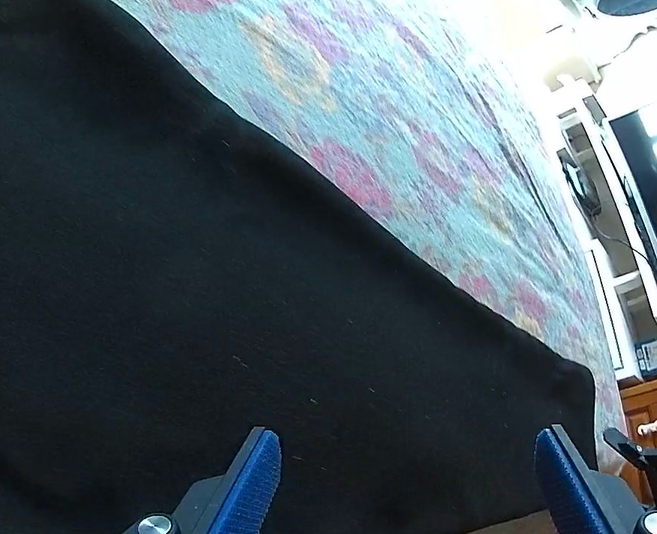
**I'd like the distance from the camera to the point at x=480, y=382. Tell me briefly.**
The point at x=480, y=382 is at a depth of 0.277m.

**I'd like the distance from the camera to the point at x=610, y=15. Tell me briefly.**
The point at x=610, y=15 is at a depth of 2.067m.

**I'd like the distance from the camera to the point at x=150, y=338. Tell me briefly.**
The point at x=150, y=338 is at a depth of 0.139m.

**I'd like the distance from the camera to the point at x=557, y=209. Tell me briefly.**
The point at x=557, y=209 is at a depth of 0.694m.

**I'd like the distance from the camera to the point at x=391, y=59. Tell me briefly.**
The point at x=391, y=59 is at a depth of 0.386m.

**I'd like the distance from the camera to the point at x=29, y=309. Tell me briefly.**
The point at x=29, y=309 is at a depth of 0.113m.

